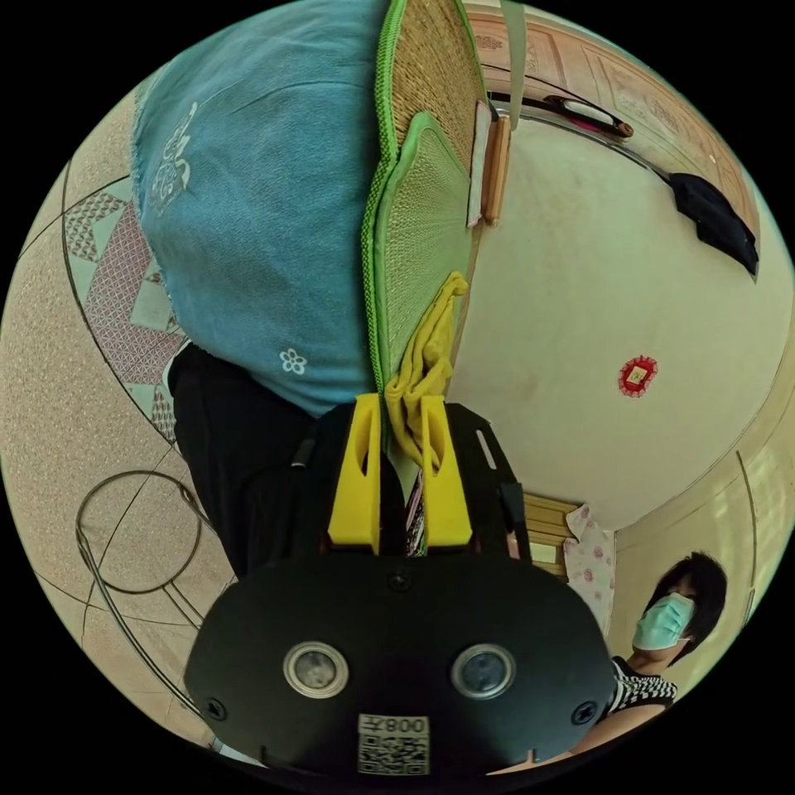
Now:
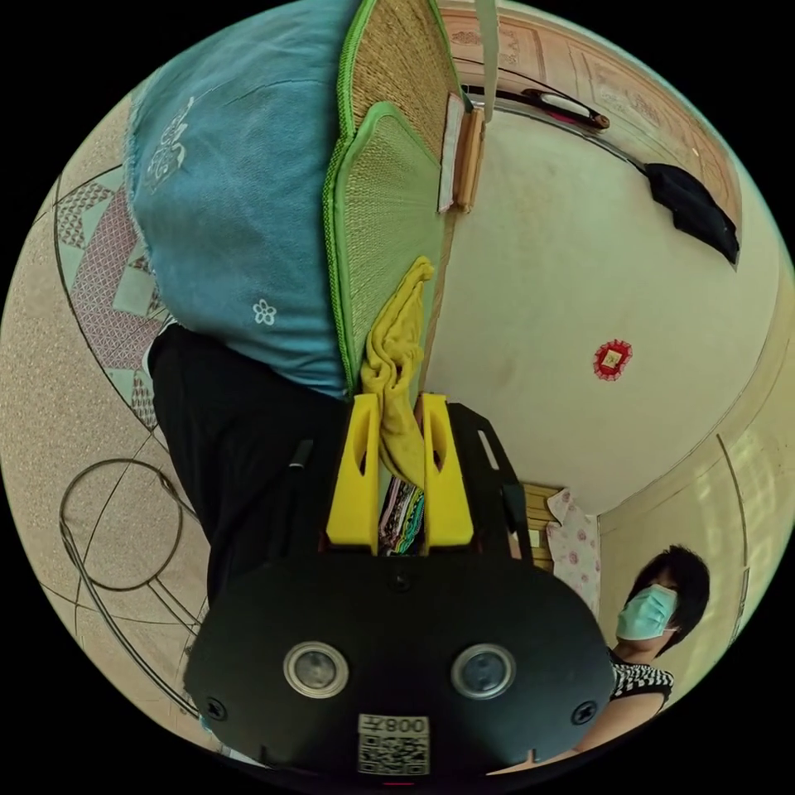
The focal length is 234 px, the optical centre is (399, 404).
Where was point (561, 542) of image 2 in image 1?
[578, 558]
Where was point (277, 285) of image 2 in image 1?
[308, 335]
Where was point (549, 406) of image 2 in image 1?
[572, 422]
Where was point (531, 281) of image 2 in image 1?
[557, 295]
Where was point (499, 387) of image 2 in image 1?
[522, 403]
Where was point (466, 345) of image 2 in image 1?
[490, 360]
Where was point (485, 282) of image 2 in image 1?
[511, 296]
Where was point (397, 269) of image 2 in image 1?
[430, 298]
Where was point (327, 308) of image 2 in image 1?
[364, 360]
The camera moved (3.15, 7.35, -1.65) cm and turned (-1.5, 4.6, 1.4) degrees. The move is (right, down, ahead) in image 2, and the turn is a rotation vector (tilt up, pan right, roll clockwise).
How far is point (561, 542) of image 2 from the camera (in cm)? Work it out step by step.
In image 1: (578, 558)
Lens distortion: too large to triangulate
Depth by eye ≈ 250.6 cm
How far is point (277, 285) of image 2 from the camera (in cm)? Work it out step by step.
In image 1: (308, 335)
Lens distortion: too large to triangulate
Depth by eye ≈ 26.5 cm
